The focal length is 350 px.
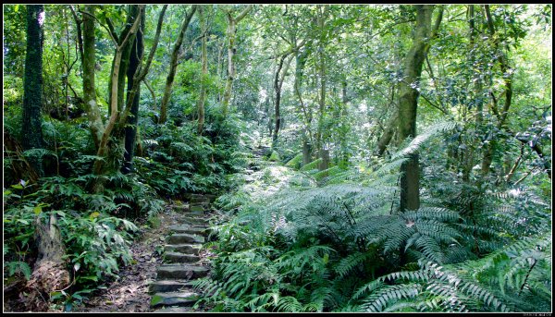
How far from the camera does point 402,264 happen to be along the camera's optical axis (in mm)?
3410

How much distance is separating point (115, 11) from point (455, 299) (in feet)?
18.8

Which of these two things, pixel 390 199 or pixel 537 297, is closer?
pixel 537 297

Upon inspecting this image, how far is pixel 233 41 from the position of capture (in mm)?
12609

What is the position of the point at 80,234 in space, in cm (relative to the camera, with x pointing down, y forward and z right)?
(99, 457, -259)

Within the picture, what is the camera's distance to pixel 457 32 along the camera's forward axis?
5.25 m

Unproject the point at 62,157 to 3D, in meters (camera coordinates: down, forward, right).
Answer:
(-0.02, 6.60, -4.07)

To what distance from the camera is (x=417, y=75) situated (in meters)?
4.21

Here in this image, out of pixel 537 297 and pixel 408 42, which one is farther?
pixel 408 42

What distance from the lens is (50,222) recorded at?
4.47 m

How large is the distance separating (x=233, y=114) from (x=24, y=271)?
10381 millimetres

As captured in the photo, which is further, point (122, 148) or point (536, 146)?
point (122, 148)

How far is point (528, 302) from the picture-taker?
2408 mm

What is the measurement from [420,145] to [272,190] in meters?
2.23

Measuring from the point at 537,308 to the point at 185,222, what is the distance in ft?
20.1

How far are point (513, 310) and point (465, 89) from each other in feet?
9.23

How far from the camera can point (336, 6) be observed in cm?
840

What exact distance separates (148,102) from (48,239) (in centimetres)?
980

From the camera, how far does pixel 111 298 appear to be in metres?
4.30

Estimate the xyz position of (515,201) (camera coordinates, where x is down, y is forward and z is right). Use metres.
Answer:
(0.44, 3.61, 2.47)

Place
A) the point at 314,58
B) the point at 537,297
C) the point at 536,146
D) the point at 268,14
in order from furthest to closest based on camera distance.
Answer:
the point at 268,14 → the point at 314,58 → the point at 536,146 → the point at 537,297

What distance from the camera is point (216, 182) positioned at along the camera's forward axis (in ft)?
32.7

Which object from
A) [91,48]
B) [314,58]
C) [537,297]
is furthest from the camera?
[314,58]
